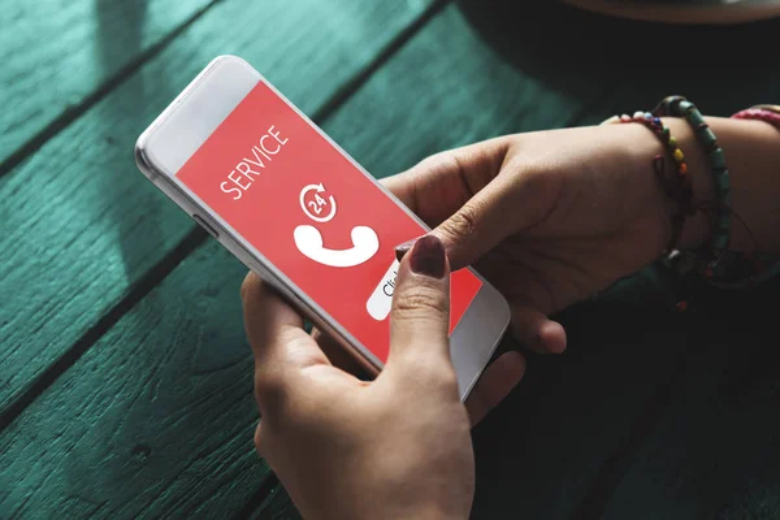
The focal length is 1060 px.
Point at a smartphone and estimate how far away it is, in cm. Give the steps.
Location: (302, 215)
Opposite edges: (172, 103), (484, 365)
Span in the image = √((484 − 172)² + (365 − 103)²) = 407 px
Physical span ≈ 13.2 cm
Depth = focal length × physical span ÷ span in the image = 1060 × 13.2 ÷ 407 = 34.4 cm
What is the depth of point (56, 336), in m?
0.361
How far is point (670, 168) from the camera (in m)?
0.377
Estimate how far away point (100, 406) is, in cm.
35.2
